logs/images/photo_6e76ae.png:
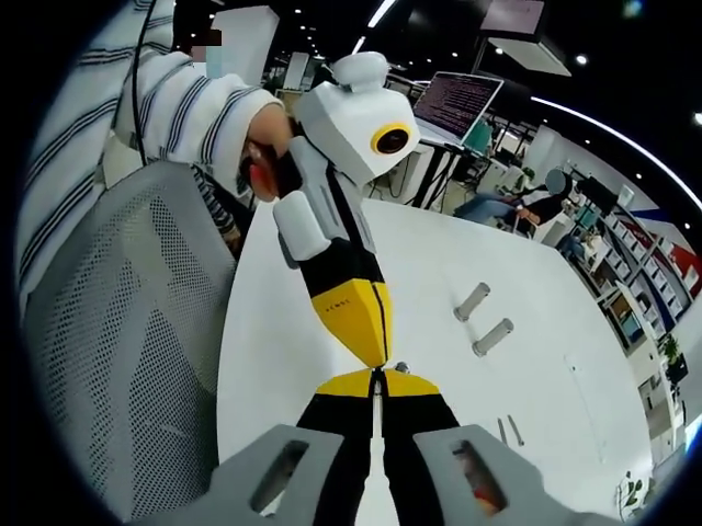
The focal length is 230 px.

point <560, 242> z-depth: 2.821 meters
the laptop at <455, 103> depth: 0.516 meters
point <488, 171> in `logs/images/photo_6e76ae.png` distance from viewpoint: 3.444 meters
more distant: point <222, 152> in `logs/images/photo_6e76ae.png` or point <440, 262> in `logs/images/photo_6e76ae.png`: point <440, 262> in `logs/images/photo_6e76ae.png`
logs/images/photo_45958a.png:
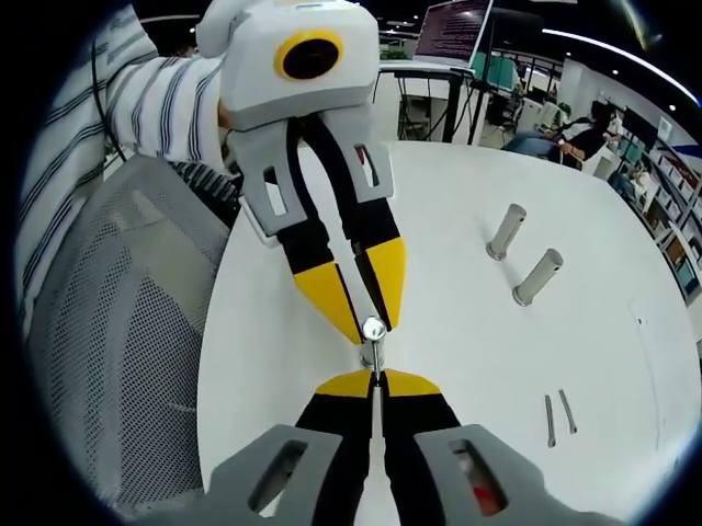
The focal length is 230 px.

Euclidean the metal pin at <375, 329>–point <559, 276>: 0.259 meters
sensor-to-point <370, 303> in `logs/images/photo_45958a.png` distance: 0.200 meters
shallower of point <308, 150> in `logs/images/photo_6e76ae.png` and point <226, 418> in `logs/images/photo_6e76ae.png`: point <308, 150> in `logs/images/photo_6e76ae.png`
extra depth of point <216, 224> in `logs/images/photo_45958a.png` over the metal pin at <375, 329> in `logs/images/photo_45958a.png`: 0.131 meters
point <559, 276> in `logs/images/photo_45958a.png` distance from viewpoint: 0.217 meters
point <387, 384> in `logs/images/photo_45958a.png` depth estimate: 0.096 meters
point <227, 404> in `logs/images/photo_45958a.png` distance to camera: 0.140 meters
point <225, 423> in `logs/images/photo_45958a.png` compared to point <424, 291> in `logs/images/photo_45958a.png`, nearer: point <225, 423> in `logs/images/photo_45958a.png`
